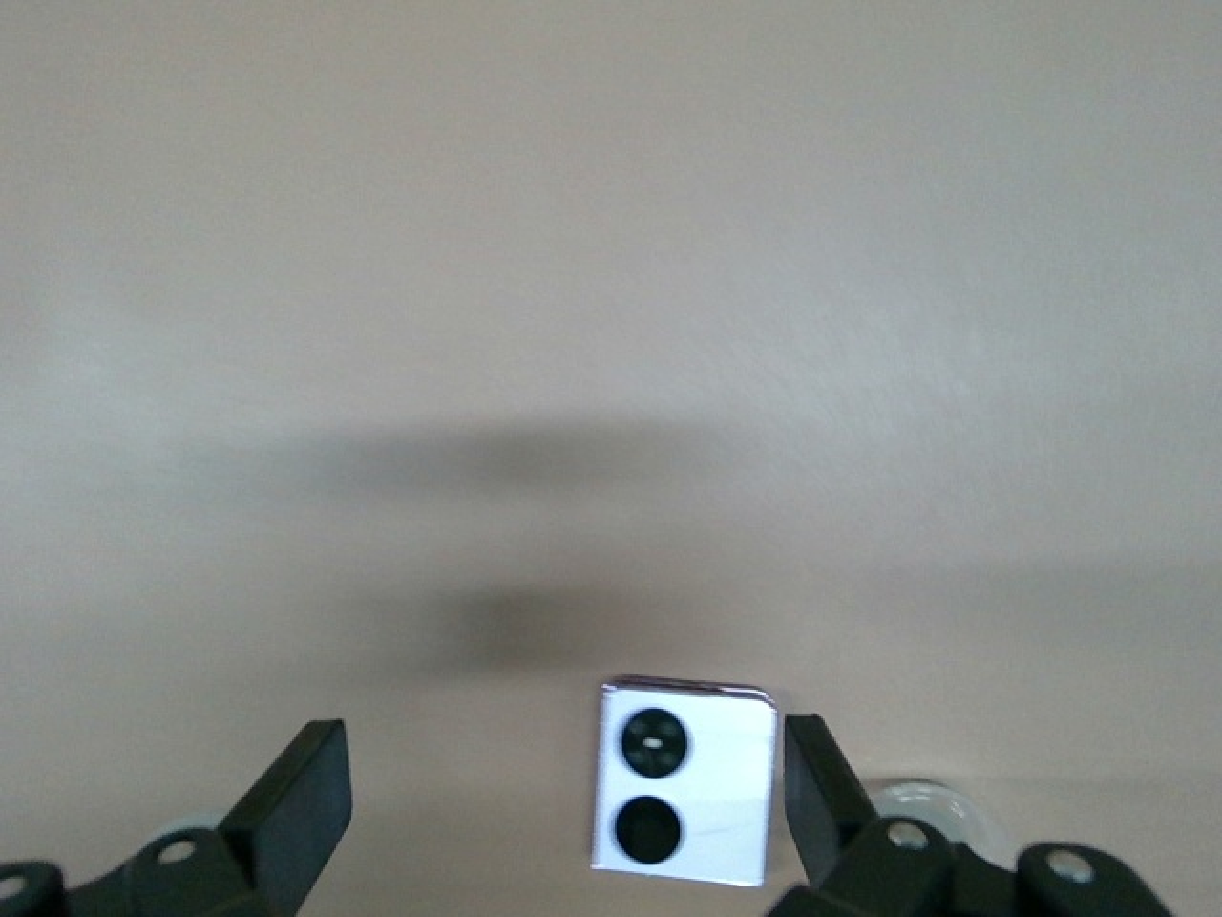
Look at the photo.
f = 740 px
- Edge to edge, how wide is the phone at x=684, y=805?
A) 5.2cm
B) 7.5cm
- B
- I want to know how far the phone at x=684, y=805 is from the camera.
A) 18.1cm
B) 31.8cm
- B
